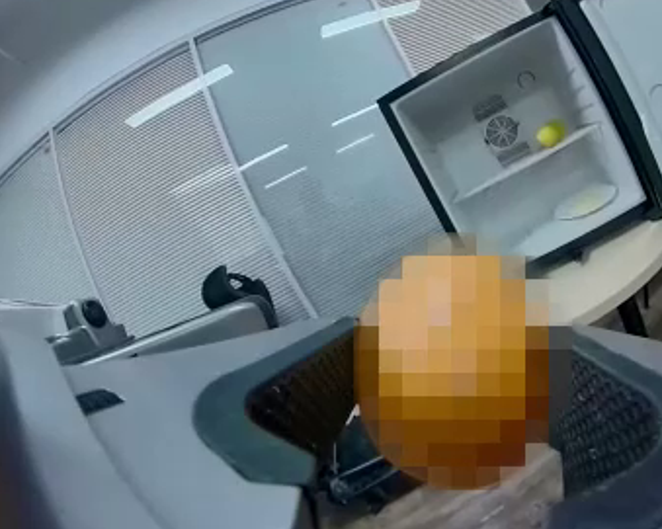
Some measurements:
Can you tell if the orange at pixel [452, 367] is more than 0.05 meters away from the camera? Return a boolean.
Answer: true
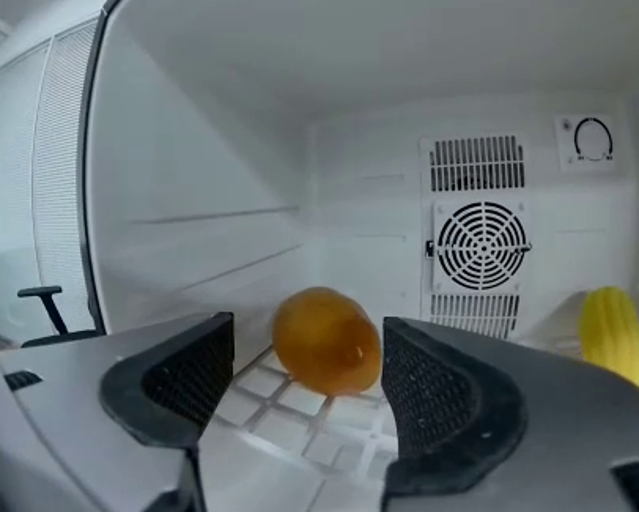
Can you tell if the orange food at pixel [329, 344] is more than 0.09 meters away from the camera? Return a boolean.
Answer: true
